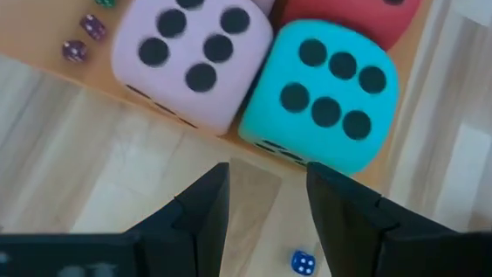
**Question:** Lateral alignment with the small blue die at (303, 260): which direction should the gripper move?
**Answer:** Right.

**Question:** which way does the small blue die at (303, 260) move in the image to get to the teal die at (318, 116), up or down?
**Answer:** Up.

**Question:** Which lateral direction should the end effector move to get clear of the teal die at (318, 116)?
**Answer:** Left.

